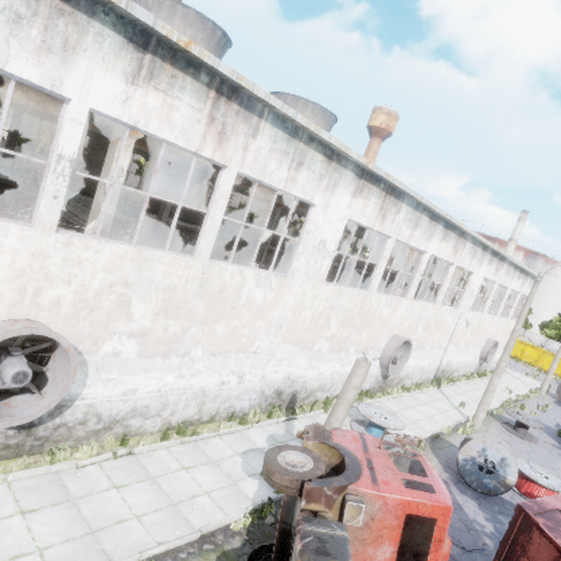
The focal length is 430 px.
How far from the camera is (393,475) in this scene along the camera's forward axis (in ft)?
28.3

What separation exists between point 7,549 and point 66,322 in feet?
14.3

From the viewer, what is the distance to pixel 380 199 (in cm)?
1710

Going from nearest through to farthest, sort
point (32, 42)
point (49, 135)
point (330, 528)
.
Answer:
point (330, 528) < point (32, 42) < point (49, 135)

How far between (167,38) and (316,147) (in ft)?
19.3

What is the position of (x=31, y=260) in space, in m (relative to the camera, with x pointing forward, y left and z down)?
(8.81, 5.04, -0.42)

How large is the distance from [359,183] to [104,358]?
10.4 metres

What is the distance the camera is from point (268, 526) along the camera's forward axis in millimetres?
10553

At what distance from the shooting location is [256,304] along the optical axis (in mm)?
14060

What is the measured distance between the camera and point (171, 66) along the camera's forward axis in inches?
371

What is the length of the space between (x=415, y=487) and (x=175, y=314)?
7374mm

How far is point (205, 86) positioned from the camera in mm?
10150

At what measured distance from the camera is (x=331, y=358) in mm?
18703

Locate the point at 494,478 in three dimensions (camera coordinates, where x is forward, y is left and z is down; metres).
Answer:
(15.90, -7.94, 7.30)

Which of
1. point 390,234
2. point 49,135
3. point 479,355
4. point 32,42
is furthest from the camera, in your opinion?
point 479,355

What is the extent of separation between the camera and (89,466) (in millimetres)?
10629

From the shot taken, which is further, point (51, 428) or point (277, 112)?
point (277, 112)

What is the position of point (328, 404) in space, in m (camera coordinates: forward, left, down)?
(19.25, -2.18, 5.50)

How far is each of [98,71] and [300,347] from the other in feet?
37.7

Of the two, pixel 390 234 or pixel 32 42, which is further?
pixel 390 234

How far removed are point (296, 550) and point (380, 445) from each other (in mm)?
4007

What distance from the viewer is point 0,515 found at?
8492mm

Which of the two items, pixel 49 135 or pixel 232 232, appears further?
pixel 232 232
